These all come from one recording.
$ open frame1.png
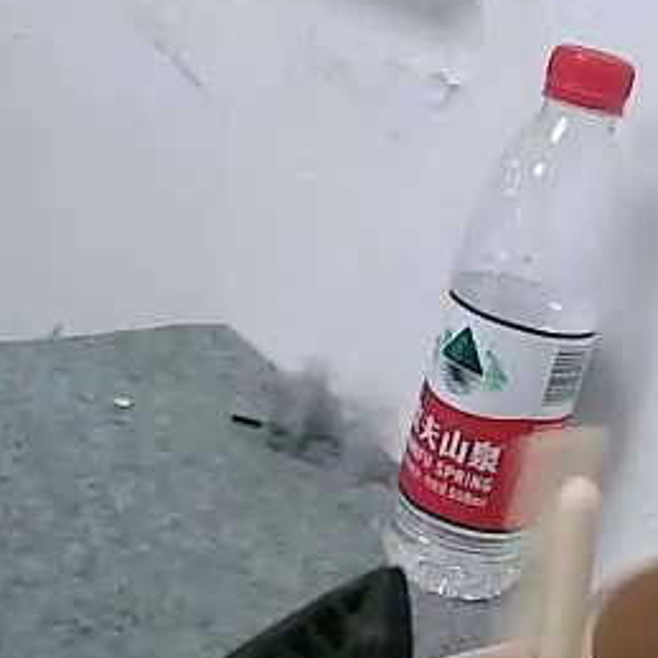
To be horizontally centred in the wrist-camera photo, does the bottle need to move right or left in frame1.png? left
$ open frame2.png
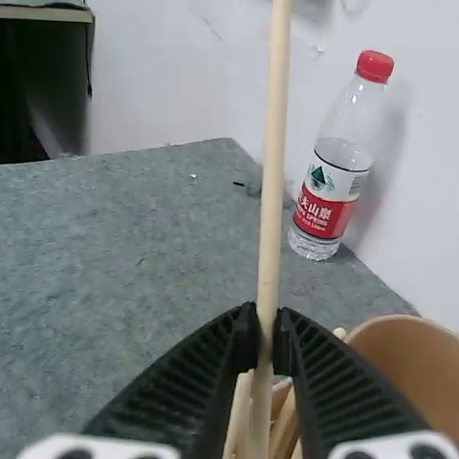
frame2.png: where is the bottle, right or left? right
